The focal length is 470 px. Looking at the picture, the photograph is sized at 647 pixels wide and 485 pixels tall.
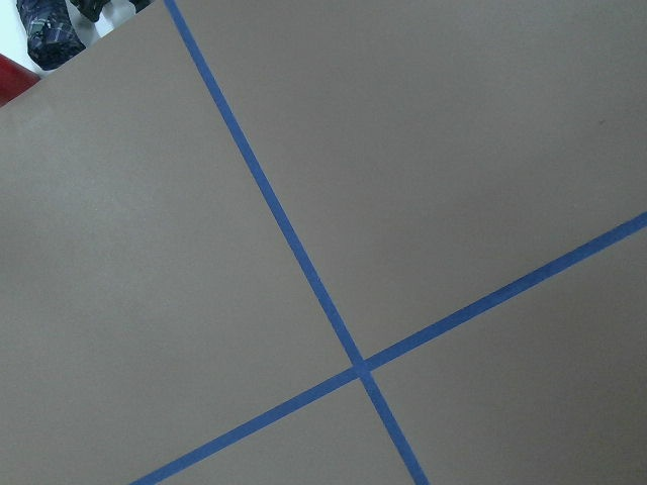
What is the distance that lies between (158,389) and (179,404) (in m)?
0.024

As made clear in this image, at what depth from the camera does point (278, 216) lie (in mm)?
411

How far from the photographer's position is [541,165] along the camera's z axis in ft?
1.215

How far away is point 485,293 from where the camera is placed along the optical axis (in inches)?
14.55

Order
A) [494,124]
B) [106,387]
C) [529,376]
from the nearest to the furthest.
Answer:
[529,376] < [494,124] < [106,387]

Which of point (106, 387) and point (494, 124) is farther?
point (106, 387)

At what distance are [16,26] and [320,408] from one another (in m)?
0.594

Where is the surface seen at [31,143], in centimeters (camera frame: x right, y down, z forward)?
(-29.4, -10.2, 47.2)

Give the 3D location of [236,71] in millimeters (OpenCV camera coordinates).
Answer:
(-81, -160, 433)

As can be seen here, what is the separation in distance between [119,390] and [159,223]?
6.11 inches

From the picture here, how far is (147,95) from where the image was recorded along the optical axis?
0.450 meters

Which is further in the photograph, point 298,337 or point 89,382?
point 89,382

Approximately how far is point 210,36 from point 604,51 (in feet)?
1.109

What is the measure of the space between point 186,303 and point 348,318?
146 mm

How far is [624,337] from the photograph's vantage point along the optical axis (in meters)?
0.347

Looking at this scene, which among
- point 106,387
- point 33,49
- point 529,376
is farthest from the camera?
point 33,49

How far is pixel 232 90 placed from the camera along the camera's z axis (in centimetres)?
43.2

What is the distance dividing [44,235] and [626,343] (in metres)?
0.514

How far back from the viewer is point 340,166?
1.326 feet

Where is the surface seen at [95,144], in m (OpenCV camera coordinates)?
(-0.222, -0.098, 0.456)

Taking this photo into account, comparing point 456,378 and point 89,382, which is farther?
point 89,382

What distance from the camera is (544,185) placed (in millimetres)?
368

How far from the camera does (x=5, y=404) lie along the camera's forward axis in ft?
1.470
